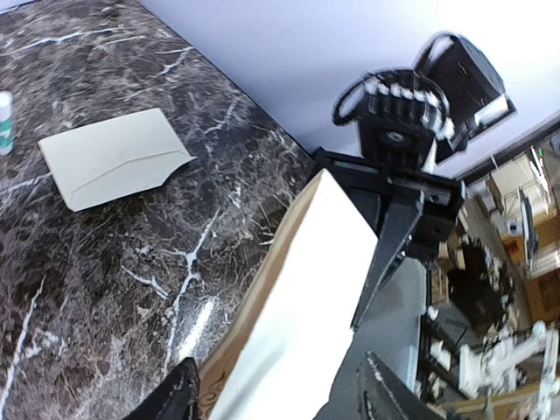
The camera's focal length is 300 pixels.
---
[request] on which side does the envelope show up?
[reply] left
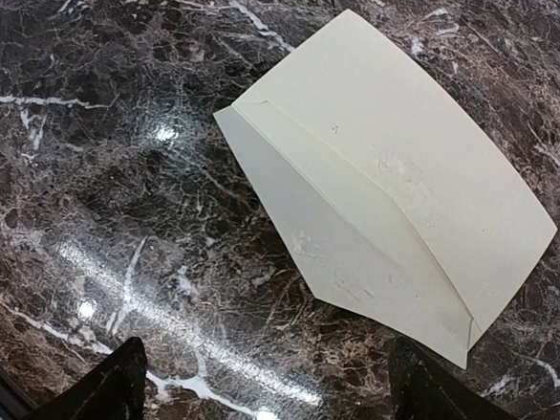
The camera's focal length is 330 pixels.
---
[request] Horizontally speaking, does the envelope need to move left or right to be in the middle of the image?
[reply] left
